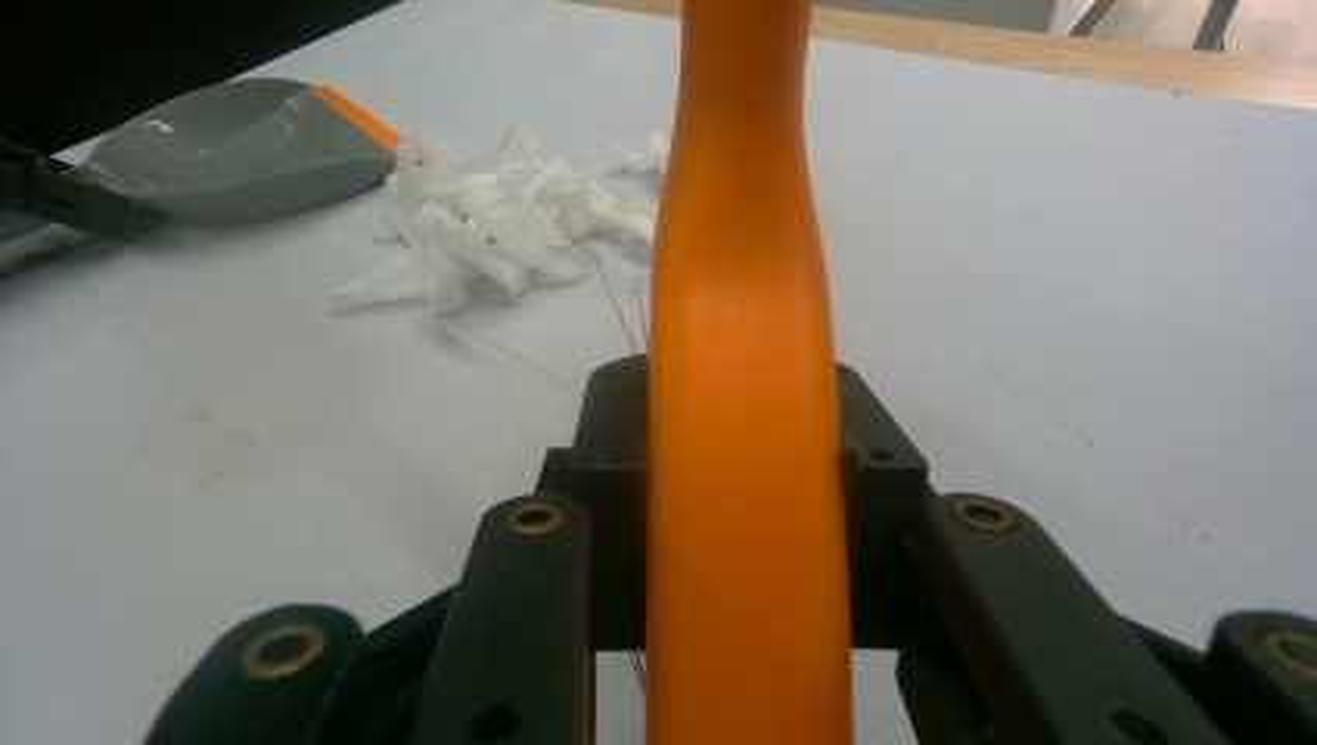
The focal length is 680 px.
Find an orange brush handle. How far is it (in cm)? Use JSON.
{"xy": [747, 519], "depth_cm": 7.4}
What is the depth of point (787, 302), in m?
0.08
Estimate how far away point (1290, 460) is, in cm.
18.5
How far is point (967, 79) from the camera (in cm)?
36.0
